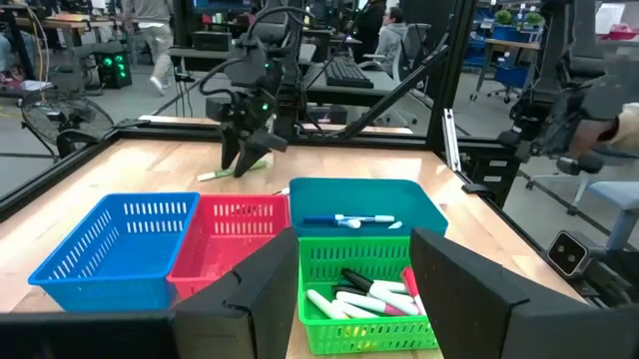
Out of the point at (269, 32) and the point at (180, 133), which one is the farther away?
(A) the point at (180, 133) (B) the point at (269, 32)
(A)
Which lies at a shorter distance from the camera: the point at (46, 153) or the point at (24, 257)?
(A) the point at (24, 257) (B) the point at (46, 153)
(A)
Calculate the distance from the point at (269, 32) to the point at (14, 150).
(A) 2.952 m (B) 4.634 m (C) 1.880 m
(A)
